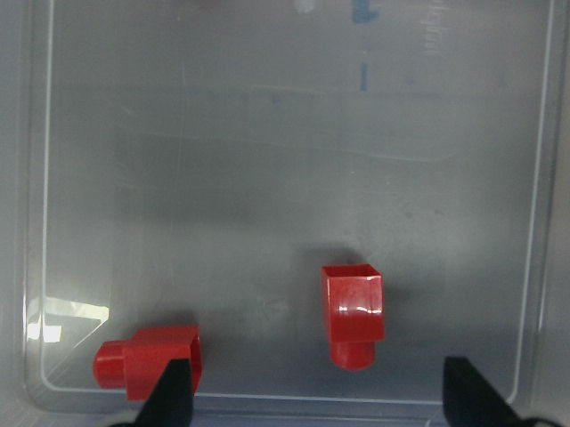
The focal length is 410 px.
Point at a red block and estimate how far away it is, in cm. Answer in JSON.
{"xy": [353, 288], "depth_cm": 22.8}
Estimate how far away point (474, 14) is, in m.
0.257
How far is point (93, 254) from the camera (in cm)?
25.4
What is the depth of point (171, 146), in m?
0.253
